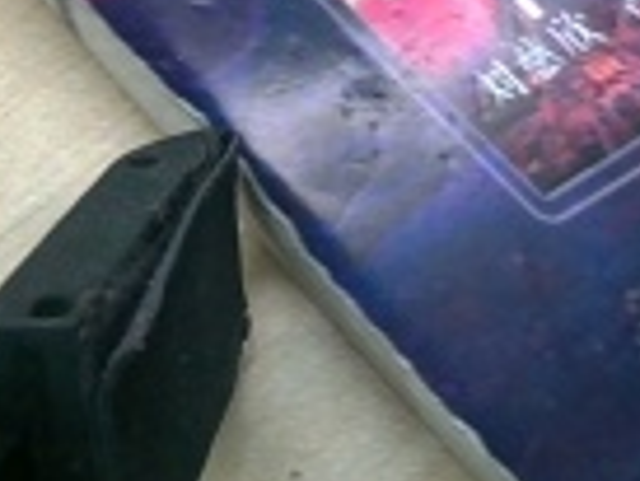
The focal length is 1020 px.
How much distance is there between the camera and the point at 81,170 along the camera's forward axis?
0.119m

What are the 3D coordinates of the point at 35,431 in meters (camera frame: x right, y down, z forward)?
(-0.017, 0.011, 0.066)

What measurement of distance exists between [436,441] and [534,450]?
1.9 centimetres

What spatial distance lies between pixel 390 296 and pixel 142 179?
0.080 feet

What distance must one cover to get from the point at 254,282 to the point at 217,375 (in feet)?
0.069

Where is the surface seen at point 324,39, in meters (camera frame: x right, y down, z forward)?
(0.001, -0.020, 0.100)

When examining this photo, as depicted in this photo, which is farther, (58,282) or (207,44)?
(207,44)

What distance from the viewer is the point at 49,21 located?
12.5 cm

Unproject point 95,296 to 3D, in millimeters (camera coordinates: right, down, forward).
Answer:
(-14, 3, 67)

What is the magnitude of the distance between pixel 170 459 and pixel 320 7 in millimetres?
46

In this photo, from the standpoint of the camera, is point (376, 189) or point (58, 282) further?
point (376, 189)

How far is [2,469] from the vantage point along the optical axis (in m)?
0.066

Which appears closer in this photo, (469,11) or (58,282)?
(58,282)

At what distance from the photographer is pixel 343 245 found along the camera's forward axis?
3.68 inches

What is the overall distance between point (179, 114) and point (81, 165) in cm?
2.3

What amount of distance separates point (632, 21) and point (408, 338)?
0.040m

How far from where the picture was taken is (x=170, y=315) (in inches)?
3.00

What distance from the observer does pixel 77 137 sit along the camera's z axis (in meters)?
0.120

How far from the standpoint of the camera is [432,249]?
0.307 feet

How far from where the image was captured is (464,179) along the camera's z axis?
0.095 meters

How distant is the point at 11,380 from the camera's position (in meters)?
0.065
